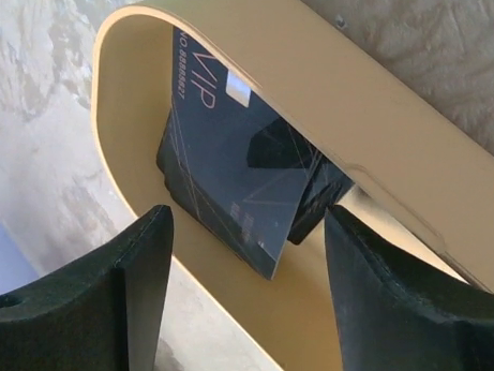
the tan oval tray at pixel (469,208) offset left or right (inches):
1.9 to the right
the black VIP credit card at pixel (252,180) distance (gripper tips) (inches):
0.5
